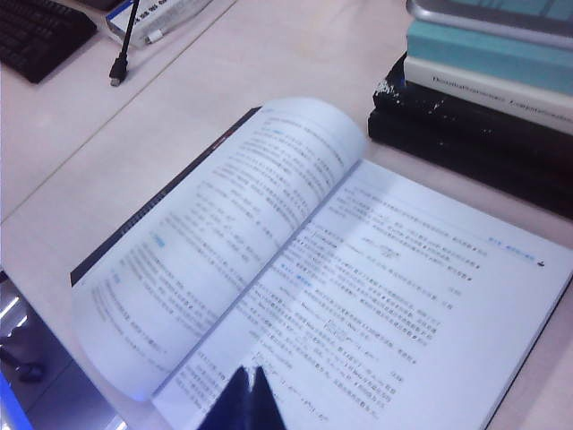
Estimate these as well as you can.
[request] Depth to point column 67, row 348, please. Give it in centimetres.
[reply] 36.4
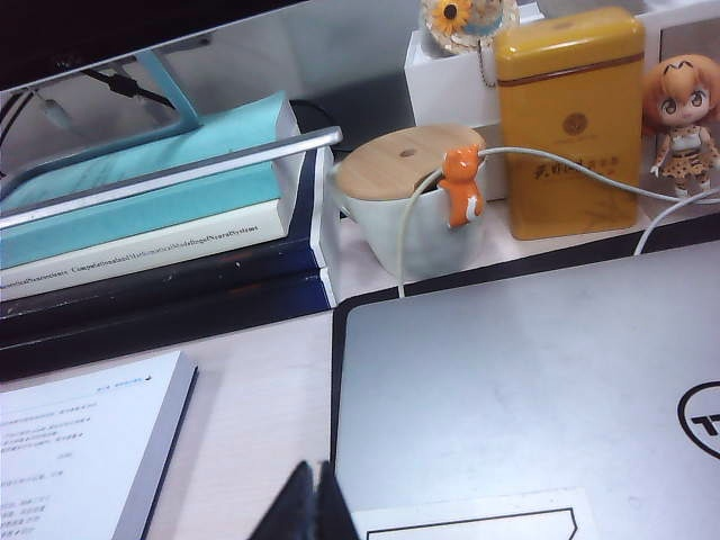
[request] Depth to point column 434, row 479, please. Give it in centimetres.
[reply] 20.9
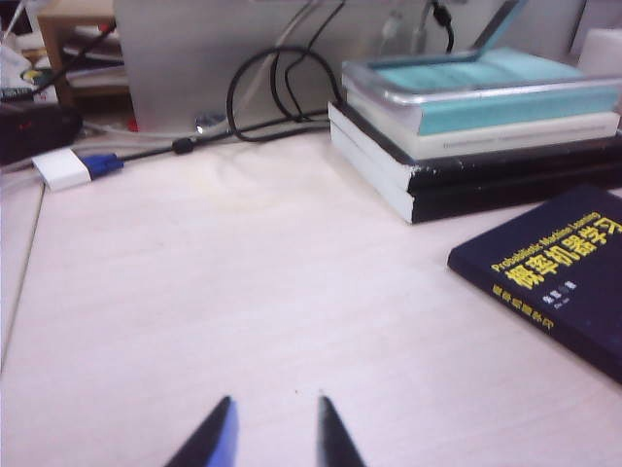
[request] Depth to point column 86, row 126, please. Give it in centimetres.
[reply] 53.9
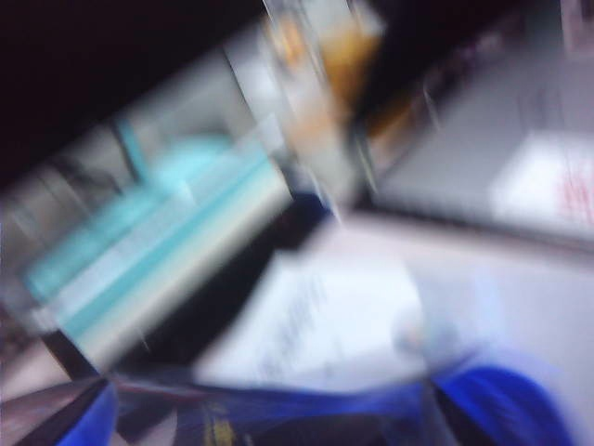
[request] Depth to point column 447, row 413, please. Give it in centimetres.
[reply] 8.4
